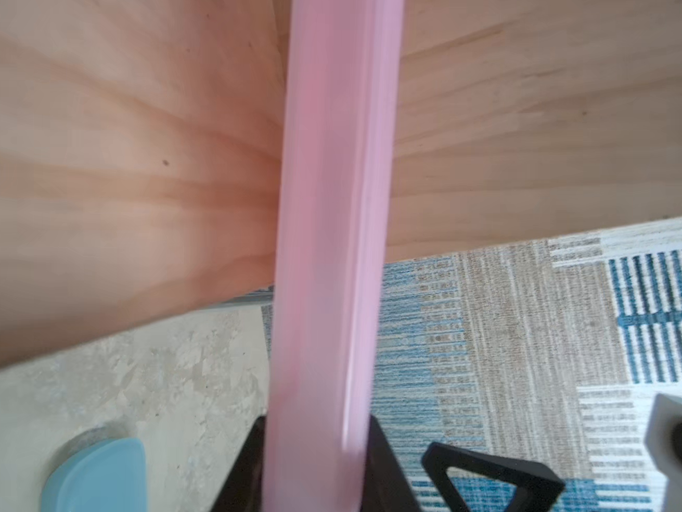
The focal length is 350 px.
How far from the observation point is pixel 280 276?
0.071 metres

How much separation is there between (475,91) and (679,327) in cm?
54.9

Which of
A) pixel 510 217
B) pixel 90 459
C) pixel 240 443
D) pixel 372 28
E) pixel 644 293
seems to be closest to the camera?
pixel 372 28

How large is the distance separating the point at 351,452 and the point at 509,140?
106 millimetres

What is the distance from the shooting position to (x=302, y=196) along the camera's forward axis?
6.9 cm

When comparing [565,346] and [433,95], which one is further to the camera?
[565,346]

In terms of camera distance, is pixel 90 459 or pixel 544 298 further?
pixel 544 298

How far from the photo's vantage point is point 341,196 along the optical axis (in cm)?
6.8

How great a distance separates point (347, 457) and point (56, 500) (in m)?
0.267

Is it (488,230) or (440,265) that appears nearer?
(488,230)

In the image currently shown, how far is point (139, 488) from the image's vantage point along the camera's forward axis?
28.5cm

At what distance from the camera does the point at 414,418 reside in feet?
1.953

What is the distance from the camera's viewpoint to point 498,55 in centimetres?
12.2

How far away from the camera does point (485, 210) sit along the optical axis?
0.417 feet

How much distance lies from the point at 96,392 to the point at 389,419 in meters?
0.463

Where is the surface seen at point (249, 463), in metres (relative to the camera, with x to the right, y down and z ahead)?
(-0.020, 0.042, 0.077)

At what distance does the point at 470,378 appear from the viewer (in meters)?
0.566

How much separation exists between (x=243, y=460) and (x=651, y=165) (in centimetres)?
14.1

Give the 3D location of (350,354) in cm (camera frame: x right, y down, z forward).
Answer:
(0.2, 1.8, 7.0)

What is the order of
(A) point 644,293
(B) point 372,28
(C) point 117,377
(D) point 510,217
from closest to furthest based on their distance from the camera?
1. (B) point 372,28
2. (D) point 510,217
3. (C) point 117,377
4. (A) point 644,293

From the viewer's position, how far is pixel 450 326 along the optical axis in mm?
566

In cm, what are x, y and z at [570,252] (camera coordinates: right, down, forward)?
(31.9, -0.6, 51.2)
